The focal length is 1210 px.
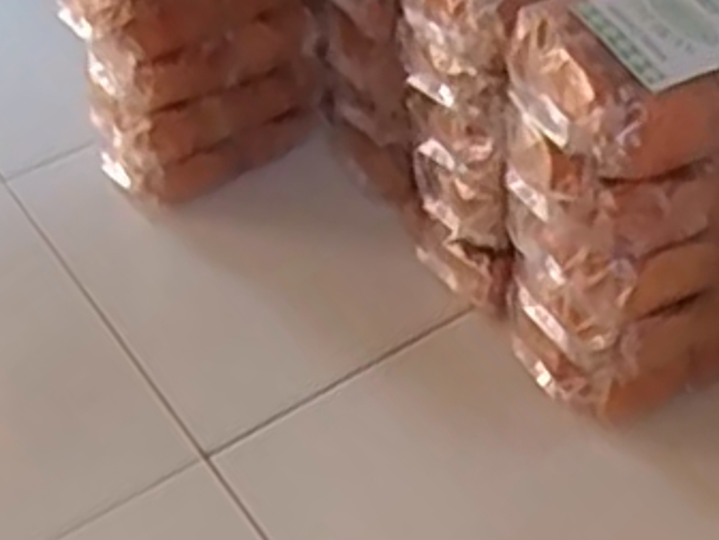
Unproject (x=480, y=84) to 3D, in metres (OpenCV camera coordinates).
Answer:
(0.085, -0.130, 0.845)

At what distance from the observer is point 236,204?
113.7 centimetres

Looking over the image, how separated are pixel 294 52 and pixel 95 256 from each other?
0.970 feet

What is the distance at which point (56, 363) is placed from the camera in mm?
1154

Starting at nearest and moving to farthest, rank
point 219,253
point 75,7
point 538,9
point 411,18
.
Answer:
point 538,9
point 411,18
point 75,7
point 219,253

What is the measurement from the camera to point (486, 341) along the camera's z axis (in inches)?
37.38

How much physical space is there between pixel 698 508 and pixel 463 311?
233 mm

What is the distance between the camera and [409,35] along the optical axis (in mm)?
915

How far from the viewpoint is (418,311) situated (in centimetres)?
98.2

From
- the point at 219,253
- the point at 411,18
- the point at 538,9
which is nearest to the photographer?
the point at 538,9

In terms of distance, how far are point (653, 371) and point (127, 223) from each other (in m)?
0.558

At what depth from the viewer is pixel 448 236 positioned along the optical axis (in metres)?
0.983

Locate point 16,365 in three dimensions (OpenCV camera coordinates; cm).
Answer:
(-33.0, 9.1, 117.2)

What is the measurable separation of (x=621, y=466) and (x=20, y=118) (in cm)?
101.8

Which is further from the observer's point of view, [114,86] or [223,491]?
[114,86]

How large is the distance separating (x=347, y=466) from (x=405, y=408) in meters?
0.064

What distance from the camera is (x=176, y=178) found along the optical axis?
1088mm

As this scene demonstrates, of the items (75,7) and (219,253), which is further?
(219,253)

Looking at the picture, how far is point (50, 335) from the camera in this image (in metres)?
1.182

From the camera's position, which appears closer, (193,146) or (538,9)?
(538,9)

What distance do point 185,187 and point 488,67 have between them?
38.7 cm

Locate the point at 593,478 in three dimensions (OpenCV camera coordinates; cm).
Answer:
(17.0, 15.1, 89.0)

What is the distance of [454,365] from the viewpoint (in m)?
0.938
